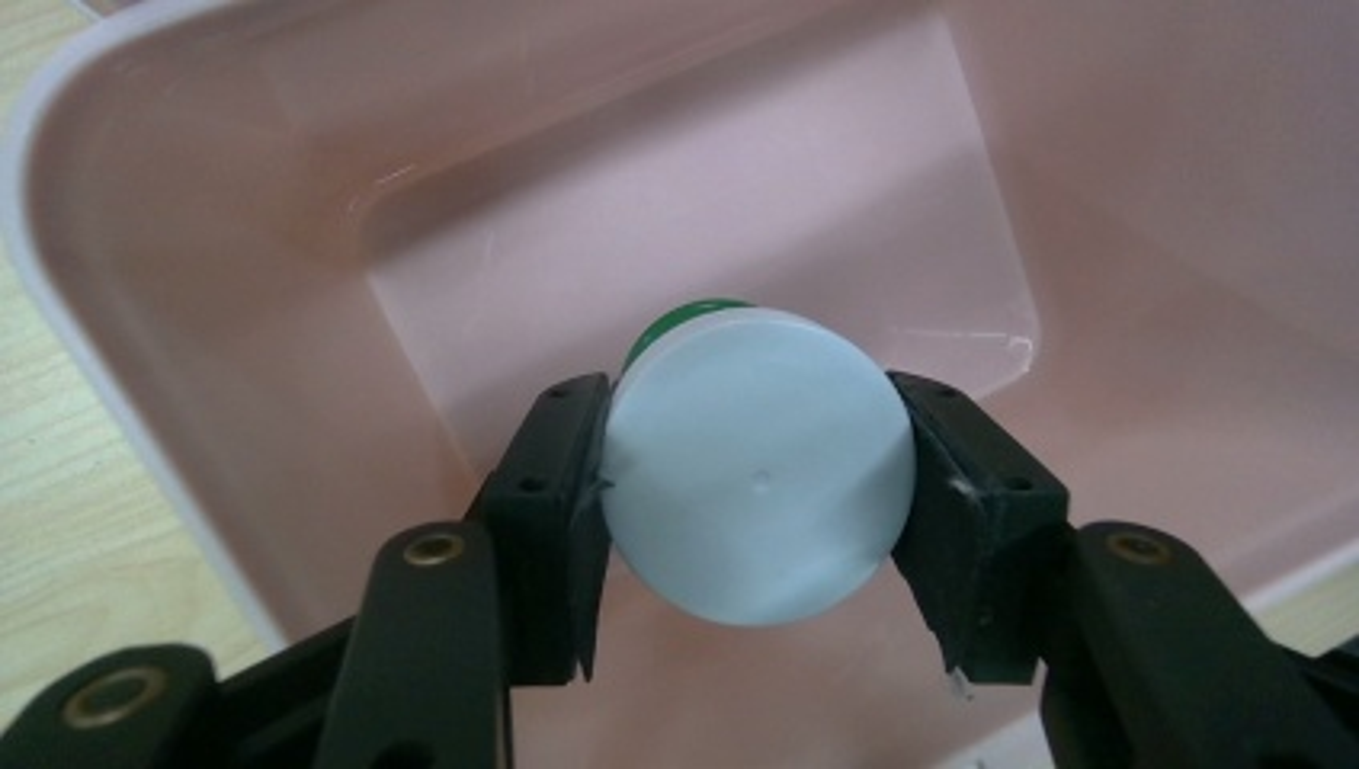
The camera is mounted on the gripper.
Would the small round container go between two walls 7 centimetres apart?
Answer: yes
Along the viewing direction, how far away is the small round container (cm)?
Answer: Around 9.0 centimetres.
